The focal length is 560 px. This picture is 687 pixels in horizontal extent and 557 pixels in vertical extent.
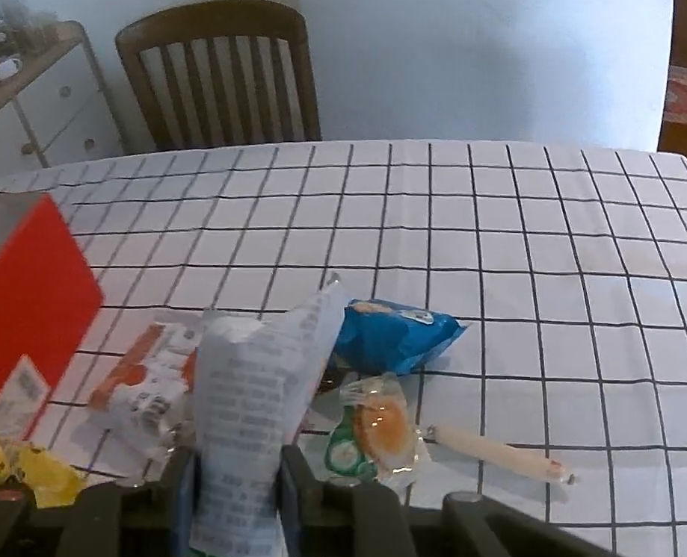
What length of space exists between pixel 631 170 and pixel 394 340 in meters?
0.329

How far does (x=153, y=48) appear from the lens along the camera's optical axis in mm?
1072

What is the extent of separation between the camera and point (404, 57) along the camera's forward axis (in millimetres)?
1081

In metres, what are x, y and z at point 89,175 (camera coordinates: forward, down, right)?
(0.569, -0.120, -0.279)

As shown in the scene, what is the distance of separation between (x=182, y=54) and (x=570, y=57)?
0.814 meters

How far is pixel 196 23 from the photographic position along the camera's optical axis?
3.357 feet

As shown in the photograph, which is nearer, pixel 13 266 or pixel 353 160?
pixel 13 266

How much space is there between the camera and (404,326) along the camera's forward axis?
30.4 centimetres

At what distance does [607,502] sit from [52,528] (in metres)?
0.272

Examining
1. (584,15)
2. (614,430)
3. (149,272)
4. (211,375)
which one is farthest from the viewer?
(584,15)

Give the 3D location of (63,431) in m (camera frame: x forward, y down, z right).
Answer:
(0.319, 0.099, -0.180)

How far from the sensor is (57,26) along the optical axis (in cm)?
103.1

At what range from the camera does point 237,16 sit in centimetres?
98.7

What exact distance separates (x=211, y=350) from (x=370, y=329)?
0.200 metres

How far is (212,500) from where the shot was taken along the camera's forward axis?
116 mm

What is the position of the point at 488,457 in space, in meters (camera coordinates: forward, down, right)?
(0.279, 0.092, 0.080)

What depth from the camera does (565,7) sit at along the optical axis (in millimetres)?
962

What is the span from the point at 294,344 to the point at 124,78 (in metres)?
1.225

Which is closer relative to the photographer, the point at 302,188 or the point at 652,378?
the point at 652,378

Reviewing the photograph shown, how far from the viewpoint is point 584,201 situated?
0.441m

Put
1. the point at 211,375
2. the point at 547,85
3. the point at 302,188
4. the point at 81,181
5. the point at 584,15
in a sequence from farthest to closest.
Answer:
the point at 547,85
the point at 584,15
the point at 81,181
the point at 302,188
the point at 211,375

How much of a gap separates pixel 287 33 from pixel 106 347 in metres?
0.756

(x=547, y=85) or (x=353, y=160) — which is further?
(x=547, y=85)
